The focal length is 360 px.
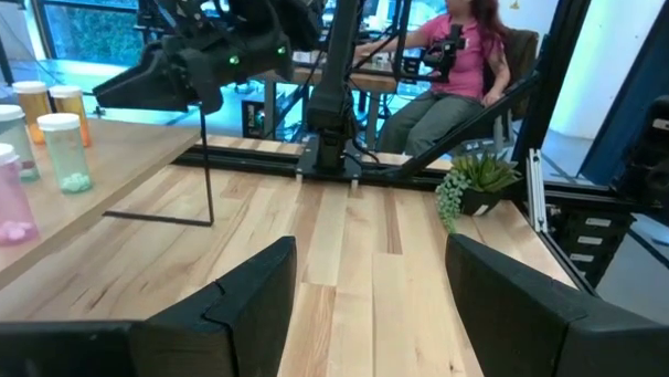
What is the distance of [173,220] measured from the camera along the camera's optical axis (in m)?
0.542

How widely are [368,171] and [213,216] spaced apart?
31.2cm

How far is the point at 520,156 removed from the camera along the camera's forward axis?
661mm

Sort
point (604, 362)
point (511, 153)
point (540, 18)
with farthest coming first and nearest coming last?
1. point (540, 18)
2. point (511, 153)
3. point (604, 362)

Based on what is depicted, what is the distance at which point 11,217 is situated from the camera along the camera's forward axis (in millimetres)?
236

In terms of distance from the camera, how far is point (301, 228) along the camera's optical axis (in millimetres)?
553

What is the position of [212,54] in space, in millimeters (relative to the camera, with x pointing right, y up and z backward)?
(-127, 138, -371)

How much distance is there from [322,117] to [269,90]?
147.7 centimetres

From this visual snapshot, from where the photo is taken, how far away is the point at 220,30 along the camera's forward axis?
14.61 inches

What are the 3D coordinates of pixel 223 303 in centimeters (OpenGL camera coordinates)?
(-2.0, -2.1, -6.4)

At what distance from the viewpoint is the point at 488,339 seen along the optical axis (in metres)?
0.082

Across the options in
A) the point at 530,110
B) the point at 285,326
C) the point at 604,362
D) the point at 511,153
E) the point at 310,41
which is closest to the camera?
the point at 604,362

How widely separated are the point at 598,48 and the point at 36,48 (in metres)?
5.613

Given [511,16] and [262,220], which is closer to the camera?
[262,220]

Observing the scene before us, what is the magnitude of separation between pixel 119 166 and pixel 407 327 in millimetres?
346

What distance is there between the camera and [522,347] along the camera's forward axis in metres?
0.069

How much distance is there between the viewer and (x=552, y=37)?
0.571 meters

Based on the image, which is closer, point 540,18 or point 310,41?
point 310,41

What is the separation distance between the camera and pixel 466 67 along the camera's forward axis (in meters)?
1.939

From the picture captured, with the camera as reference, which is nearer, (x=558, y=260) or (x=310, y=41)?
(x=310, y=41)

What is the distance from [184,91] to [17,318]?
0.938 ft

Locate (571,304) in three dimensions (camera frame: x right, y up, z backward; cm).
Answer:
(4.2, -2.1, -6.3)

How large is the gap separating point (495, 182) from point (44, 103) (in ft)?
1.981
